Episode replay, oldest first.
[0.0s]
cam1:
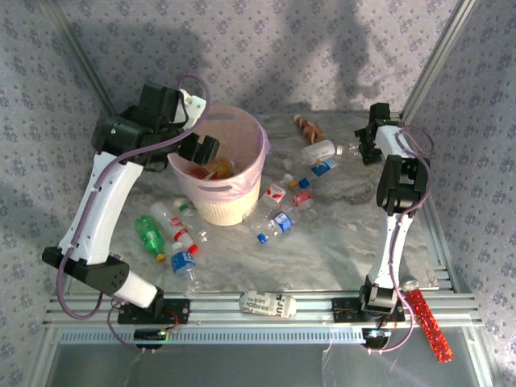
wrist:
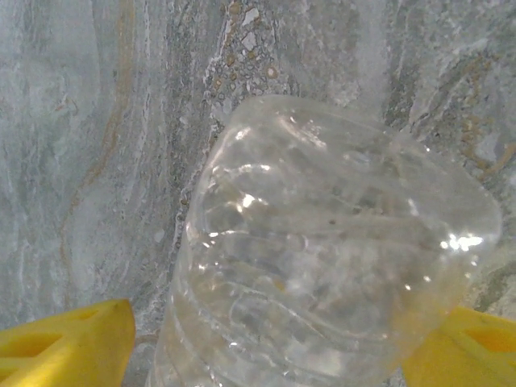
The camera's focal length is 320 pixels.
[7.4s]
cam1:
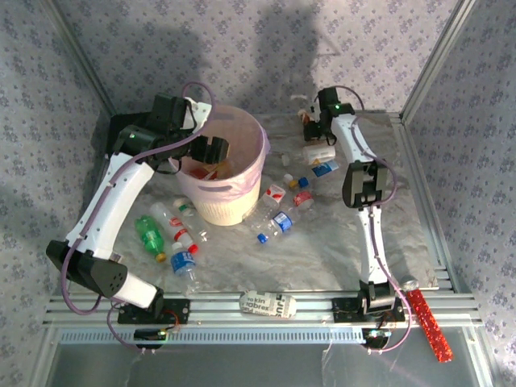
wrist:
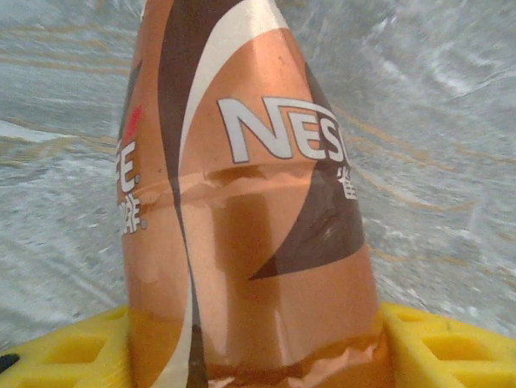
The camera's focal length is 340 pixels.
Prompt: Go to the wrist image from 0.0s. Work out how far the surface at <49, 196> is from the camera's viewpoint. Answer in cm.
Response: 15.8cm

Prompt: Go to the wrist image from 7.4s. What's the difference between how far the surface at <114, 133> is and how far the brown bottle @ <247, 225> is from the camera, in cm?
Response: 8.5cm

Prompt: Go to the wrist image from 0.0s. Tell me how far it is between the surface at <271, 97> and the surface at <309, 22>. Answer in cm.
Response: 2.4cm

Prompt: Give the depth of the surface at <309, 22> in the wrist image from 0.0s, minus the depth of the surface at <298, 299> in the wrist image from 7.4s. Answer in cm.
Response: 3.3cm

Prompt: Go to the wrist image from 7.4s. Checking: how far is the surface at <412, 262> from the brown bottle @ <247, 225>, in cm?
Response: 10.3cm

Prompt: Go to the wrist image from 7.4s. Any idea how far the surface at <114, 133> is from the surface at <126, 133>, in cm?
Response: 8.2cm

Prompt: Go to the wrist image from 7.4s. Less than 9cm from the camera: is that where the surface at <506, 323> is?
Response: No

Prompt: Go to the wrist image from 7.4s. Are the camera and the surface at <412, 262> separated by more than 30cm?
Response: No

